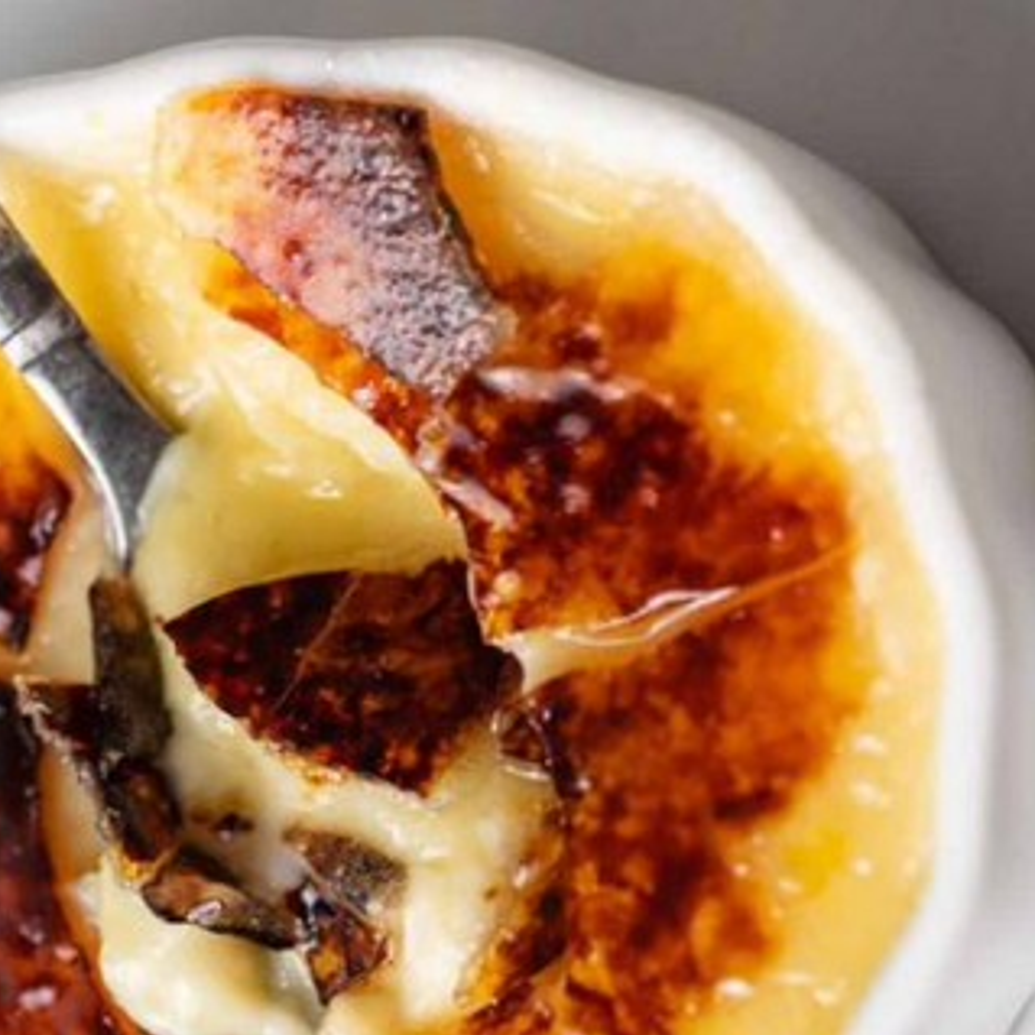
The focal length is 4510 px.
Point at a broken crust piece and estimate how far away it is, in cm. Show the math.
Location: (352, 666)
Edge pixels: (170, 640), (514, 689)
Apparent size = sqrt((514 - 170)**2 + (689 - 640)**2) = 347 px
True size ~ 2.1 cm
Depth = focal length * true size / apparent size = 4510 * 2.1 / 347 = 27.3 cm
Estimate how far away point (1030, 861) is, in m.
0.262
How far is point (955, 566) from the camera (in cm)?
25.5
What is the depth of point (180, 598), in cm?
28.1
